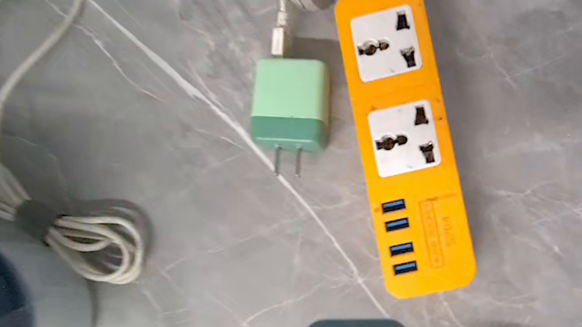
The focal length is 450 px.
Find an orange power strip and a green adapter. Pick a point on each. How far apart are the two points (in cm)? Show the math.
Orange power strip: at (405, 143), depth ≈ 24.5 cm
Green adapter: at (288, 109), depth ≈ 25.8 cm
Gap in the image plane ≈ 6.8 cm
Depth gap = 25.8 − 24.5 = 1.3 cm
Total distance = √(gap in the image plane² + depth gap²) = √(6.8² + 1.3²) = 6.9 cm
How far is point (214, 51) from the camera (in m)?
0.29
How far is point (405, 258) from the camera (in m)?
0.24
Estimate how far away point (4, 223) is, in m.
0.30
